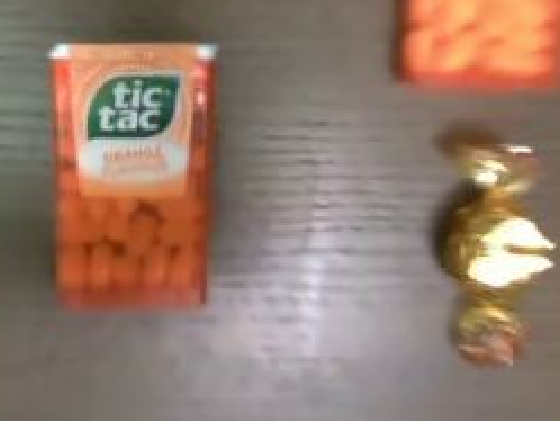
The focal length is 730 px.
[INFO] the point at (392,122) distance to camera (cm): 19.3
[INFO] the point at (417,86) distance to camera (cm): 19.2
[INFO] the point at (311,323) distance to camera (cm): 19.8
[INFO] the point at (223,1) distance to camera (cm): 17.8
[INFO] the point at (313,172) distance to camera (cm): 19.1
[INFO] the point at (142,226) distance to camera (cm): 17.3
